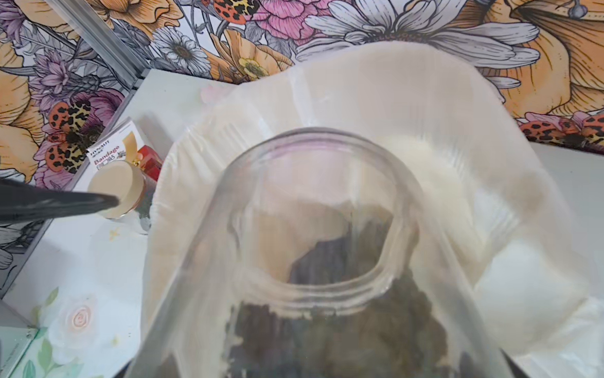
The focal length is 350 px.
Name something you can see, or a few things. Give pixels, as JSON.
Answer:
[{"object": "lidded jar", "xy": [121, 187]}, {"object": "leaves", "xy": [338, 363]}]

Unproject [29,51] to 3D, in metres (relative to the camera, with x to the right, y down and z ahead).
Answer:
(-0.488, -0.232, 0.626)

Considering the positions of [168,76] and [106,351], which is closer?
[106,351]

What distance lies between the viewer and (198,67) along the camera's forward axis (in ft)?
2.306

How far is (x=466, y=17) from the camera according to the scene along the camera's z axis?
0.376 metres

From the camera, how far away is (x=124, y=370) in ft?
0.289

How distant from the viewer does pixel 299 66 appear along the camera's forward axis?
26.7 centimetres

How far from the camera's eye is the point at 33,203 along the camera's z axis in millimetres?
138

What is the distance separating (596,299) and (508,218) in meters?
0.062

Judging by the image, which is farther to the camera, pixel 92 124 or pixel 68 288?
pixel 92 124

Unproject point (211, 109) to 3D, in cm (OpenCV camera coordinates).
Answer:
(-7.2, -6.0, 27.7)

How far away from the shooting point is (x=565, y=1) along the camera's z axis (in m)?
0.320

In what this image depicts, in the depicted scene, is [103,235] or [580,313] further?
[103,235]

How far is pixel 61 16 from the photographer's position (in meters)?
0.650

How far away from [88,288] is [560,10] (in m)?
0.739

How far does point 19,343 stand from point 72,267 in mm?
117

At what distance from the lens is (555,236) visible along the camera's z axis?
0.585 feet

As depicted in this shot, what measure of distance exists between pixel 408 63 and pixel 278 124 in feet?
0.376
